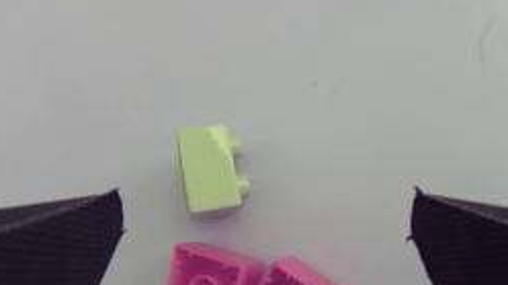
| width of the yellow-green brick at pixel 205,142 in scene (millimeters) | 19 |
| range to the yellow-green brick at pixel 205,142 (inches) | 6.7 |
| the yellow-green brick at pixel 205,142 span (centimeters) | 3.0 |
